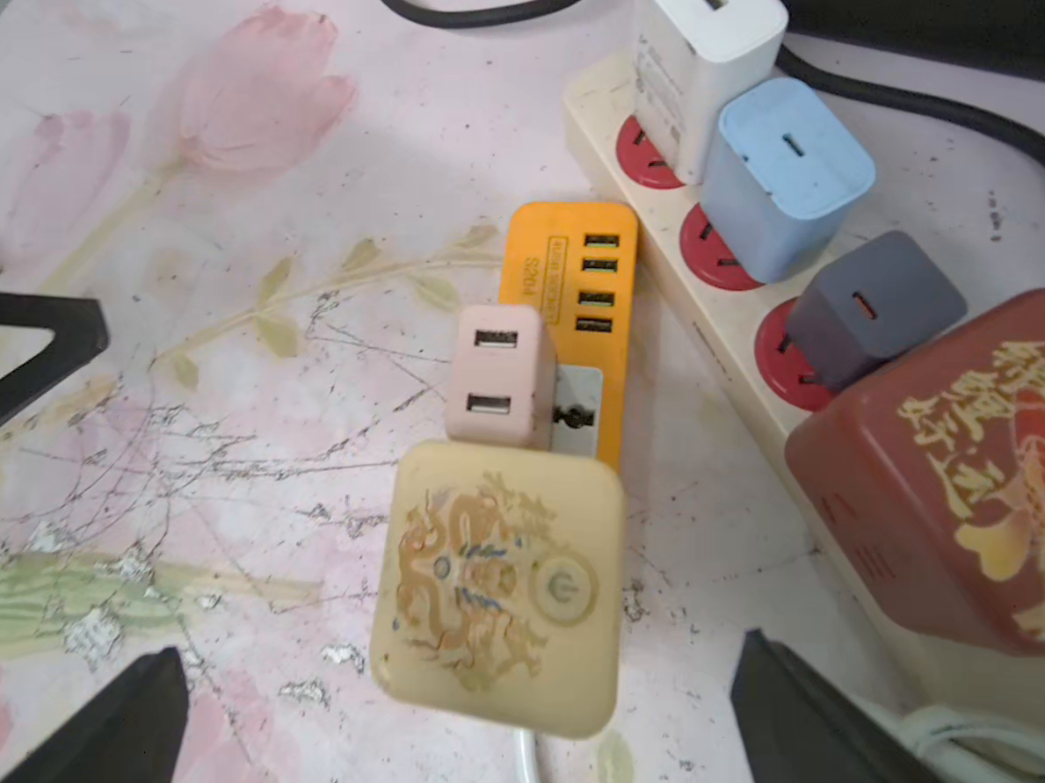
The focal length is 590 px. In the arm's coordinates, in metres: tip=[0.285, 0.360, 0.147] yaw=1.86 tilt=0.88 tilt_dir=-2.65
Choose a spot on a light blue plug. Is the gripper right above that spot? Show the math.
Light blue plug: pixel (792, 170)
Where the gripper would land: (497, 661)
Offset right in the image ≈ 0.084 m
Offset up in the image ≈ 0.117 m
Image right, in the arm's axes = (cos(yaw), sin(yaw)) = (cos(1.86), sin(1.86)) = (-0.285, 0.958)
Image up, in the arm's axes = (-sin(yaw), cos(yaw)) = (-0.958, -0.285)
Move = offset right · image right + offset up · image up = 0.084 · (-0.285, 0.958) + 0.117 · (-0.958, -0.285) = (-0.136, 0.047) m
New position = tip + move = (0.285, 0.360) + (-0.136, 0.047) = (0.149, 0.407) m
Distance to move = √((-0.136)² + 0.047²) = 0.144 m
Lined up (within 0.02 m)? 0.144 ≥ 0.02, so no
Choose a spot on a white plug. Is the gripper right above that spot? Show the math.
White plug: pixel (710, 16)
Where the gripper would land: (497, 661)
Offset right in the image ≈ 0.065 m
Offset up in the image ≈ 0.157 m
Image right, in the arm's axes = (cos(yaw), sin(yaw)) = (cos(1.86), sin(1.86)) = (-0.285, 0.958)
Image up, in the arm's axes = (-sin(yaw), cos(yaw)) = (-0.958, -0.285)
Move = offset right · image right + offset up · image up = 0.065 · (-0.285, 0.958) + 0.157 · (-0.958, -0.285) = (-0.169, 0.018) m
New position = tip + move = (0.285, 0.360) + (-0.169, 0.018) = (0.116, 0.378) m
Distance to move = √((-0.169)² + 0.018²) = 0.170 m
Lined up (within 0.02 m)? 0.170 ≥ 0.02, so no
